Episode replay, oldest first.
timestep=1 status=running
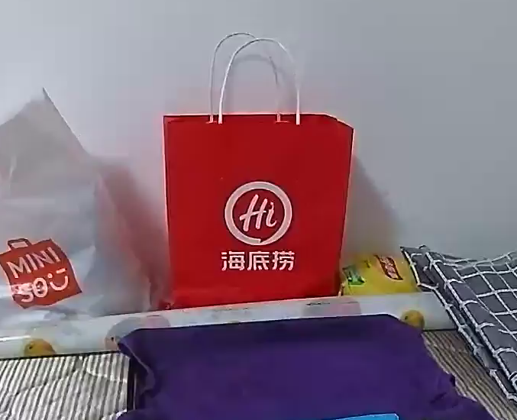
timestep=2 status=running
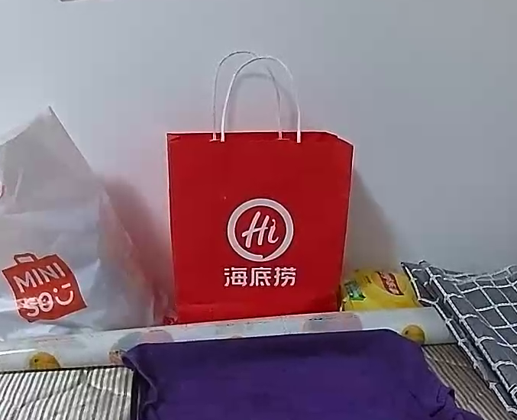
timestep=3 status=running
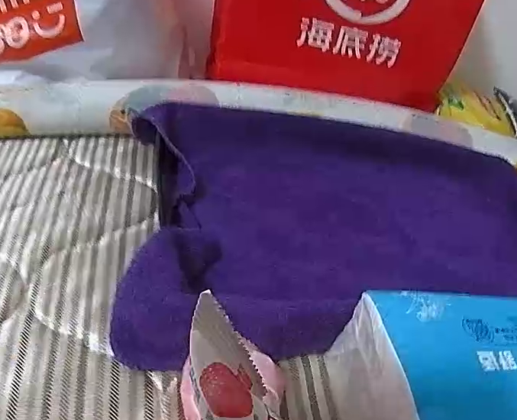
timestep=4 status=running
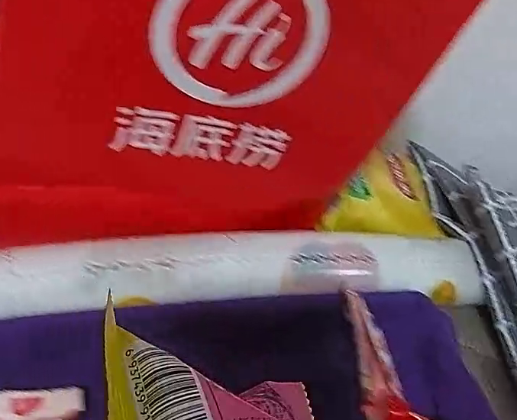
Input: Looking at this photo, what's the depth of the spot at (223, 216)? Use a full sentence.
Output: The camera sees the spot at (223, 216) at a depth of 295 millimetres.
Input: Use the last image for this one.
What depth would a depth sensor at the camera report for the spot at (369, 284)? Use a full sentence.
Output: Looking through the camera, the spot at (369, 284) is about 298 millimetres away.
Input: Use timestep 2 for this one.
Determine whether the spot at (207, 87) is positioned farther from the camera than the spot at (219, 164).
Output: Yes
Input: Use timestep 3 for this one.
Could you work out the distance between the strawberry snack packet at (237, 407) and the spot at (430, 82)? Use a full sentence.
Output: distance from the strawberry snack packet at (237, 407) to the spot at (430, 82) is roughly 425 millimetres
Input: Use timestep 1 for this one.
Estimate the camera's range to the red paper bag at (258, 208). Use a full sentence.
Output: Measured from the camera, the red paper bag at (258, 208) is 587 millimetres away.
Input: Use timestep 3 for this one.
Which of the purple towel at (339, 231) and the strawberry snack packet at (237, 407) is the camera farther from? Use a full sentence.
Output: Between the purple towel at (339, 231) and the strawberry snack packet at (237, 407), the object deeper in the scene is the purple towel.
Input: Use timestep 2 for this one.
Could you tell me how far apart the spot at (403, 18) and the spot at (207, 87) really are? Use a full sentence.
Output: The real-world distance between the spot at (403, 18) and the spot at (207, 87) is approximately 320 millimetres.
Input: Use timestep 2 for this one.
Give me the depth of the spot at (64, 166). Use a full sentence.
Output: The spot at (64, 166) lies at roughly 507 millimetres from the camera.
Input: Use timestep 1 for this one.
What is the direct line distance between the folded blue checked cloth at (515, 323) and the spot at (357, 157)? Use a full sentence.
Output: The straight-line distance between the folded blue checked cloth at (515, 323) and the spot at (357, 157) is 341 millimetres.
